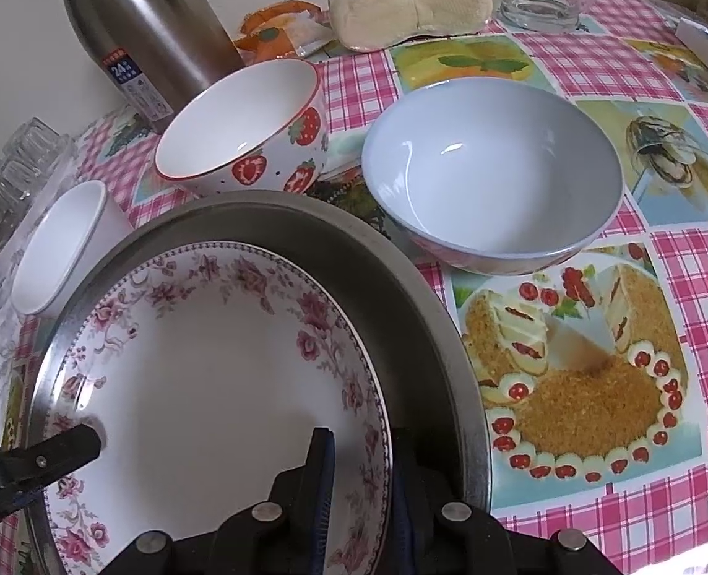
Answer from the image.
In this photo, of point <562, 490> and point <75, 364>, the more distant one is point <75, 364>.
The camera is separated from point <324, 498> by 8.1 cm.
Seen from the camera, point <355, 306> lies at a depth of 12.2 cm.
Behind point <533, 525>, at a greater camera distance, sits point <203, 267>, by 3.7 cm.
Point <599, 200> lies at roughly 13.2 cm from the camera.
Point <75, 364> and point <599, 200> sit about 25.9 cm from each other.
